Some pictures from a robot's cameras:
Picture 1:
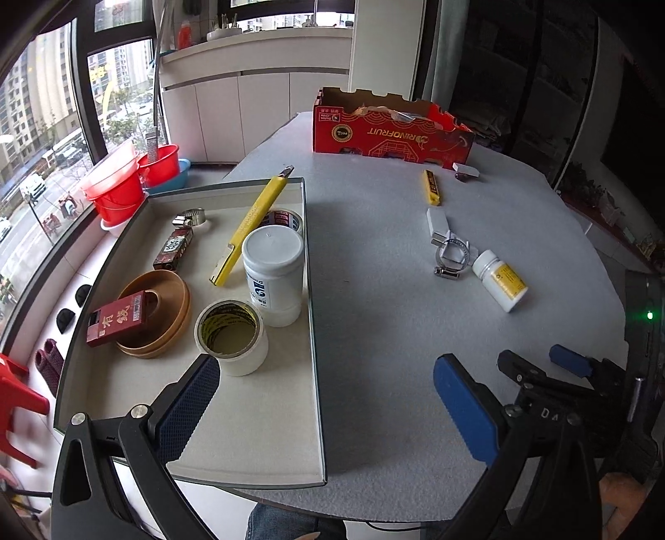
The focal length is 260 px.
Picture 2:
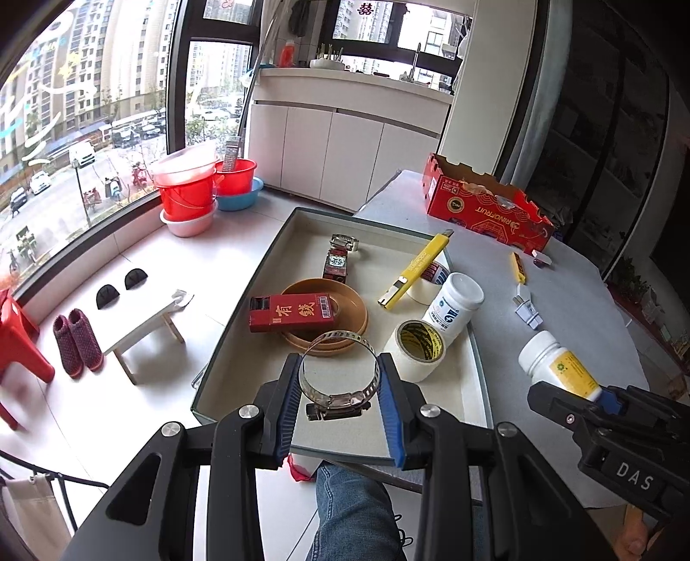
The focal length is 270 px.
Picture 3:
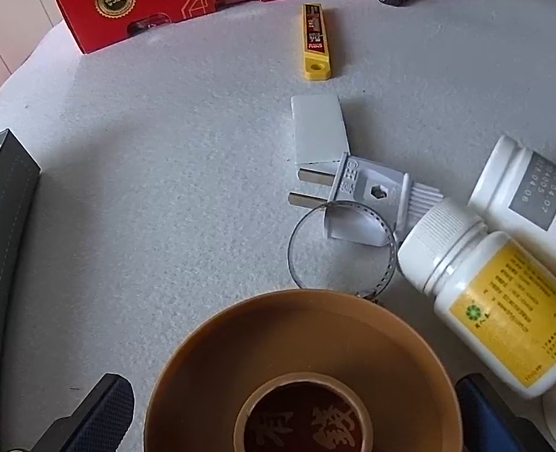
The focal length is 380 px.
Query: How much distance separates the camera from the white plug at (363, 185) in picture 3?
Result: 134 millimetres
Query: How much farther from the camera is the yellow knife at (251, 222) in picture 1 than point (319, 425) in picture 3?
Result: 110 millimetres
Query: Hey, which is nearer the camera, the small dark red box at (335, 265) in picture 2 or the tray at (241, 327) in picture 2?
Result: the tray
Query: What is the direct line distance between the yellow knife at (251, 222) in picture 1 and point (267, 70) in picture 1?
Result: 1224 millimetres
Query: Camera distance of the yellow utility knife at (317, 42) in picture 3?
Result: 214 millimetres
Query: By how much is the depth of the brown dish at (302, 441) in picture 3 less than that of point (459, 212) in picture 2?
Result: 375 millimetres
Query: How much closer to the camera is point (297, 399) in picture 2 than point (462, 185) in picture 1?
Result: 277 millimetres
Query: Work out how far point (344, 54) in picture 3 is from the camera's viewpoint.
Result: 219 millimetres
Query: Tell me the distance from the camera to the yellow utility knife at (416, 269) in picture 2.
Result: 269 millimetres
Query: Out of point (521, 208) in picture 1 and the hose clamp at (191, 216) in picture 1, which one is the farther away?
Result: point (521, 208) in picture 1
